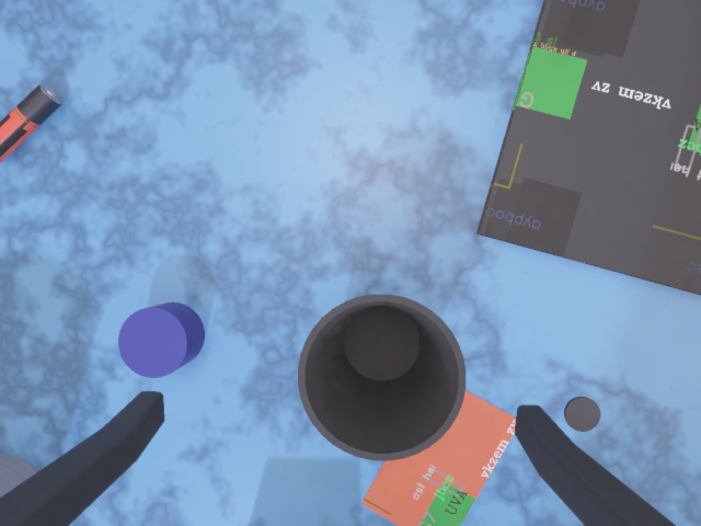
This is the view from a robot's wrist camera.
sideways move to the cap near x=161, y=339: Left: 0.096 m
the book horizontal side vs hand: Right
sideways offset of the battery from fingertips: Left: 0.177 m
fingers-to-card vertical offset, gripper frame: Down: 0.105 m
the card horizontal side vs hand: Right
